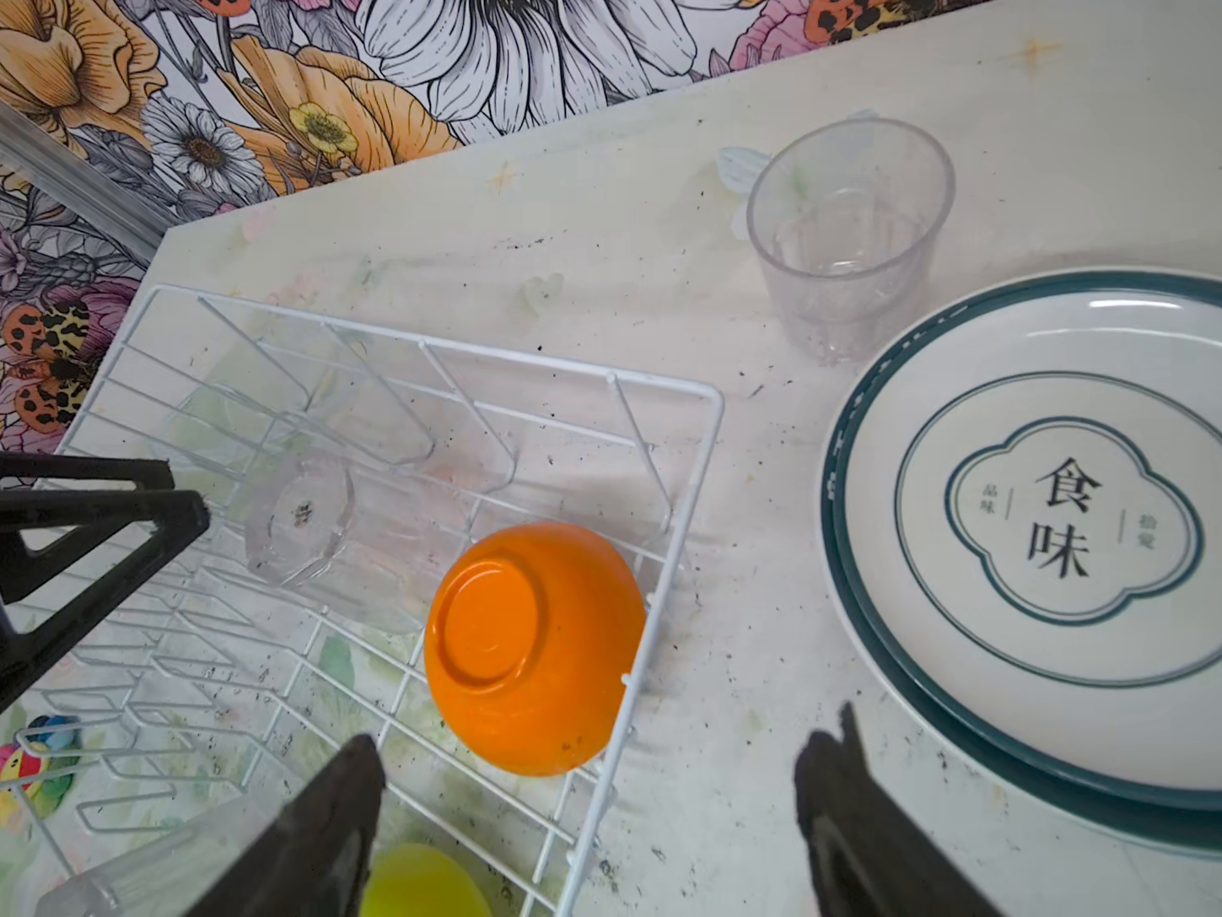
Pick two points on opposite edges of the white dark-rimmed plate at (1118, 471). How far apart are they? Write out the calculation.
Physical span ≈ 18.7 cm
Edges: (1117, 271), (1117, 795)
Apparent span = 795 - 271 = 524 px
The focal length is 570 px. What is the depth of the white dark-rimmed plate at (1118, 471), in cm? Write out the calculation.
Distance = focal length × physical span / apparent span = 570 × 18.7 / 524 = 20.3 cm
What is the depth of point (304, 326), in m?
0.53
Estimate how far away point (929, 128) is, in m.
0.35
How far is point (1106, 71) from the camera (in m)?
0.32
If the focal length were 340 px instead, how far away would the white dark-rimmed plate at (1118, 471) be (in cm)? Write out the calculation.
Distance = focal length × physical span / apparent span = 340 × 18.7 / 524 = 12.1 cm
